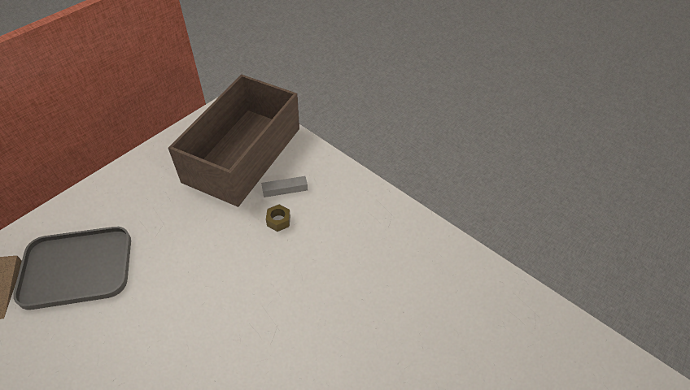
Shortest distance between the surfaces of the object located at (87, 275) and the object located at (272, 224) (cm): 22.3
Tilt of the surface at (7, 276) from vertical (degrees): 79
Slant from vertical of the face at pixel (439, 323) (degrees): 90
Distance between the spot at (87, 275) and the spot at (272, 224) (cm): 29.6
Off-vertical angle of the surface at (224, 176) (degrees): 0
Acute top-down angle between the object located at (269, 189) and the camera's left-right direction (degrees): 13
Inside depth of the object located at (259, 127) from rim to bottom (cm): 8.6
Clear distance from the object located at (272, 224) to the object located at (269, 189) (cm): 3.6
